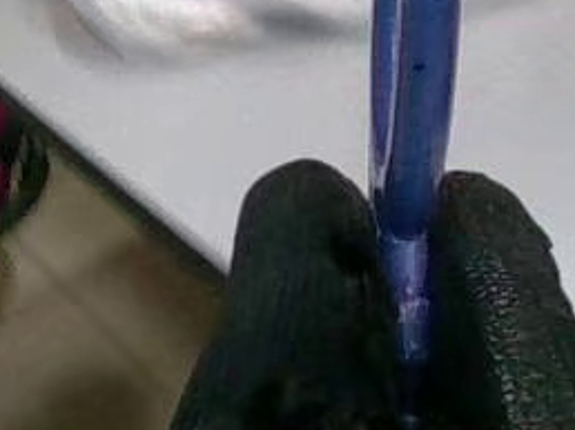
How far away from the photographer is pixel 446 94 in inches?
3.17

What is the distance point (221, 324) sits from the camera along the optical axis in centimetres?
7.1

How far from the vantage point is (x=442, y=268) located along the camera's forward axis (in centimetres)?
7.8

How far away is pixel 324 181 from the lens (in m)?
0.083

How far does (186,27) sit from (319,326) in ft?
1.085

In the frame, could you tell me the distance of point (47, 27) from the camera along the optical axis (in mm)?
411

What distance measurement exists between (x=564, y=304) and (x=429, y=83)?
2.2 centimetres

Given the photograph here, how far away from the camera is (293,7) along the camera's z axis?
1.258 feet

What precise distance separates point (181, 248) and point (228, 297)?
8.89 inches

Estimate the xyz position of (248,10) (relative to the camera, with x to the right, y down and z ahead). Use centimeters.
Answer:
(-1.7, -8.9, 38.6)

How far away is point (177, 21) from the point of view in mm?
382

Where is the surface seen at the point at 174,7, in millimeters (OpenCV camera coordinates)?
(-48, -90, 384)

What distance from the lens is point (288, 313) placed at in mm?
68

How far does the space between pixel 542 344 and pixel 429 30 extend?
0.093ft
